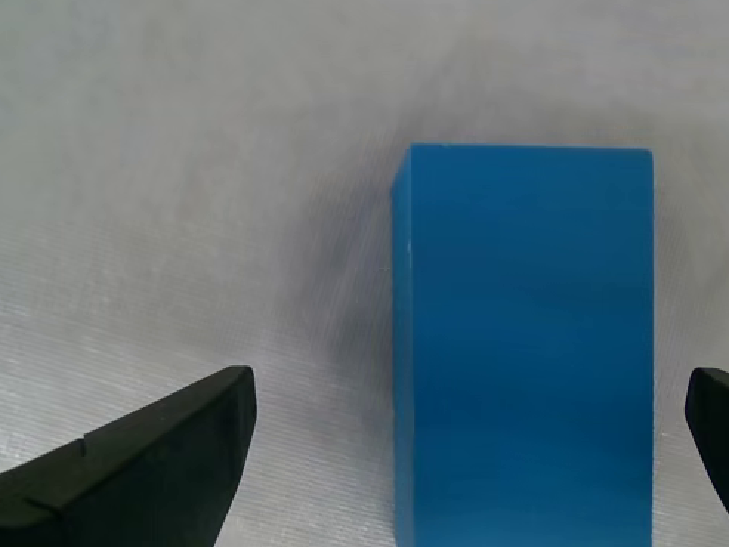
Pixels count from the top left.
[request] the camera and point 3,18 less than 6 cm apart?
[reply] Nope.
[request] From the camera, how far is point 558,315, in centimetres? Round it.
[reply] 9 cm.
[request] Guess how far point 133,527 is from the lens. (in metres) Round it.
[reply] 0.07 m.
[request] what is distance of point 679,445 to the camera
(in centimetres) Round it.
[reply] 13 cm.
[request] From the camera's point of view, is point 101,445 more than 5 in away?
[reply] Nope.
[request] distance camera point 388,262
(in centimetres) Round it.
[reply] 13 cm.
